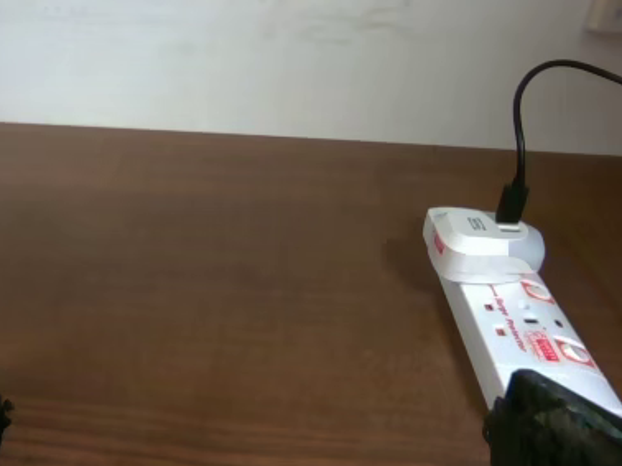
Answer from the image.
Prompt: Quick one: lateral offset from the jaws to the white adapter at pixel (487,257)? (in cm) Return JSON. Count right as positive.
Response: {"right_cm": 15.2}

Prompt: What forward distance along the tool axis separates the fingertips from the white adapter at pixel (487,257)? (in cm) Return JSON.
Response: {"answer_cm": 22.6}

